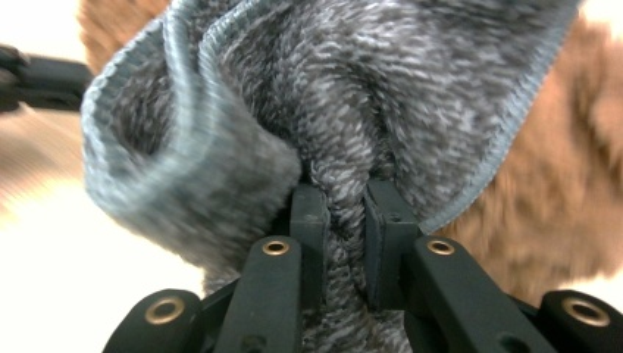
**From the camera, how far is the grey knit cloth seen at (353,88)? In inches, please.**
approx. 3.5 inches

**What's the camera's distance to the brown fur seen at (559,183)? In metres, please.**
approx. 0.107 metres

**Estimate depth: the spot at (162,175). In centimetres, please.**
approx. 7.3 centimetres

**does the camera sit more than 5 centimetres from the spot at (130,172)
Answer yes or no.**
yes

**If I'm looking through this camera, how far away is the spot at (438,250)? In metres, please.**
approx. 0.071 metres

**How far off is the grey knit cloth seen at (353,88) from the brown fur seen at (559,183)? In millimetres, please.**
approx. 79 millimetres

